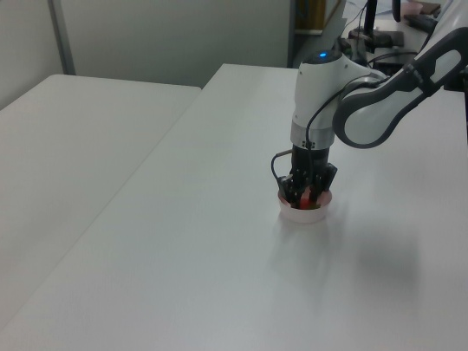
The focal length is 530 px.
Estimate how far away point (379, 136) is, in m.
0.90
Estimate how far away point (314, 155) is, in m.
1.05
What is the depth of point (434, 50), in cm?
82.2
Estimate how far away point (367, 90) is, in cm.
89.7
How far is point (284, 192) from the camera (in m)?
1.11
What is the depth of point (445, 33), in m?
0.82
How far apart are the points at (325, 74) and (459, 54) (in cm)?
21.7
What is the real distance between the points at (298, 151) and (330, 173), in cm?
11.7
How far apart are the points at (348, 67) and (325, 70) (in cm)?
4.6
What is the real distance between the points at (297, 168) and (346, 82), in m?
0.20
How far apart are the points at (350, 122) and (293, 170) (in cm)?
22.2
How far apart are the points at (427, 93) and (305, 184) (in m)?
0.32
